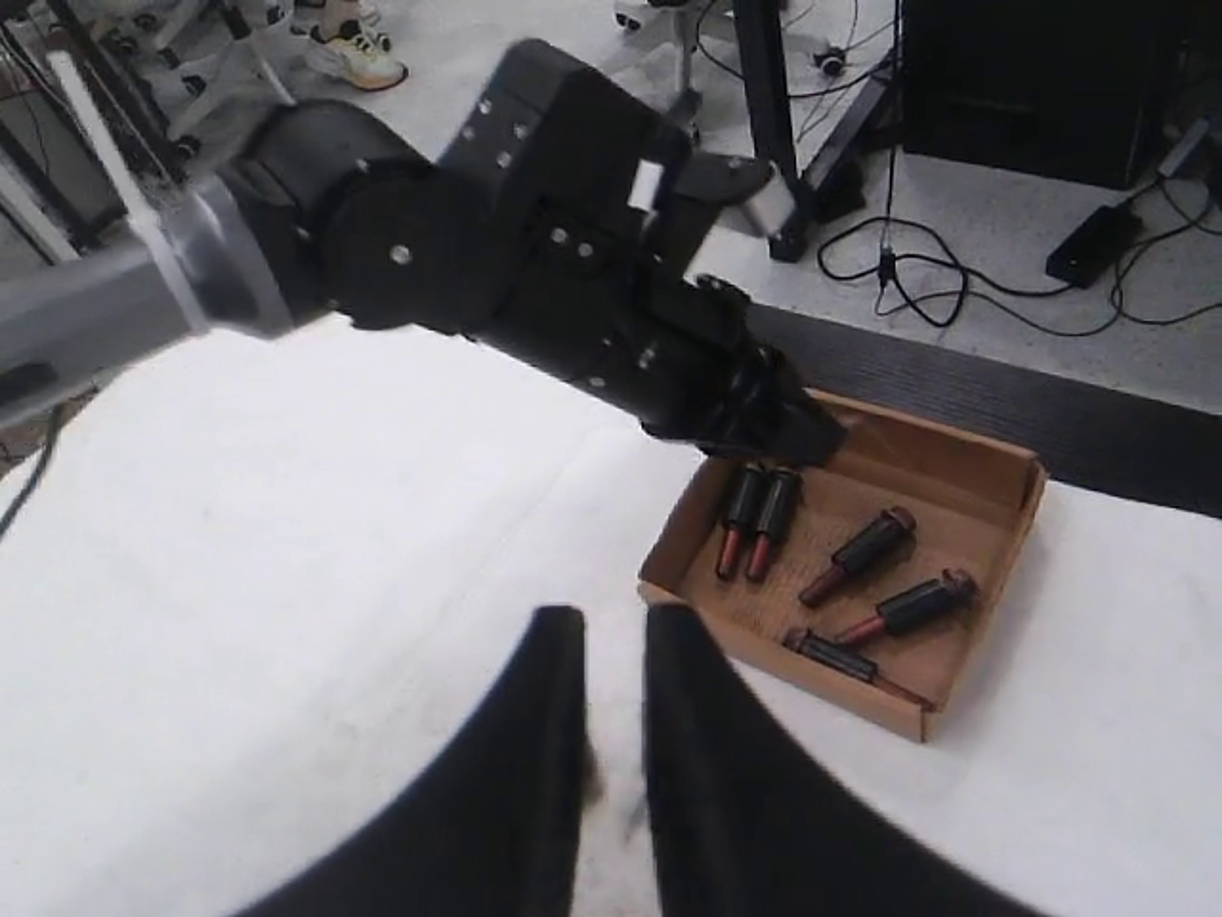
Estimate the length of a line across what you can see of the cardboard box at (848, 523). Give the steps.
Real size ≈ 16.0 cm
Edge pixels: (778, 675), (899, 413)
Size in pixels = √((899 - 778)² + (675 - 413)²) = 289 px
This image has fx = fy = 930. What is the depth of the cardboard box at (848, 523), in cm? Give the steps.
Depth = focal length · real size / size in pixels = 930 · 16.0 / 289 = 51.5 cm
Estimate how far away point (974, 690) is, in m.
0.45
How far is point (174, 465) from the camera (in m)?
0.69
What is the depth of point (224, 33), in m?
2.64
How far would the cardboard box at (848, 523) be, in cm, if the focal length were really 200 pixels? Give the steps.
Depth = focal length · real size / size in pixels = 200 · 16.0 / 289 = 11.1 cm
